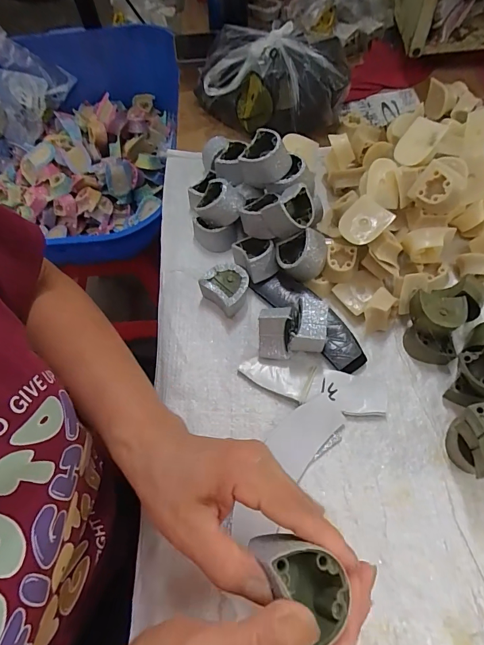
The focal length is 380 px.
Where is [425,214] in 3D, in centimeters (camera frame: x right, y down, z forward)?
(19.2, -11.3, 39.9)

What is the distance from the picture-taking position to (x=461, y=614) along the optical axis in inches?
11.61

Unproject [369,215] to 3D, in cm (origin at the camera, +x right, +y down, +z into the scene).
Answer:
(13.0, -10.8, 38.6)

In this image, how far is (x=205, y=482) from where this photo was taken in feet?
0.714

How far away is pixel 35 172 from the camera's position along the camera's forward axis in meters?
0.713

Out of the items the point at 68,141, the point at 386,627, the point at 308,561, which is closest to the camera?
the point at 308,561

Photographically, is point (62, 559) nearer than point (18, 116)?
Yes

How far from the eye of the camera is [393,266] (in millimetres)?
408

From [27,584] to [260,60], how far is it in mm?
571

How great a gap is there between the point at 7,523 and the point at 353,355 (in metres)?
0.312

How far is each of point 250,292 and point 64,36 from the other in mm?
808

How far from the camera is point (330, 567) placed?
0.202 meters

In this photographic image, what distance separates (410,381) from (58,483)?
32.3 centimetres

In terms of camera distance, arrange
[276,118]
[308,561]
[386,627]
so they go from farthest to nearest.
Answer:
[276,118] > [386,627] > [308,561]

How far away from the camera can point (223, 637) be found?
17.8 centimetres

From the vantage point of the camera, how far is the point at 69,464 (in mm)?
240

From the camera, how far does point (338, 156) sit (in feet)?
1.581

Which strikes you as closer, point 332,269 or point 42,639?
point 42,639

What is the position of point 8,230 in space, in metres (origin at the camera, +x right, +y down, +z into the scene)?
(-0.160, -0.063, 0.260)

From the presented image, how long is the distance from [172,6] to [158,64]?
553 millimetres

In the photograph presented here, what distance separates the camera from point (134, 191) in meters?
0.704

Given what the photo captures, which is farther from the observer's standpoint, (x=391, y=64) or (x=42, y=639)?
(x=391, y=64)

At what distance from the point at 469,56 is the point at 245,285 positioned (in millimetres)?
503
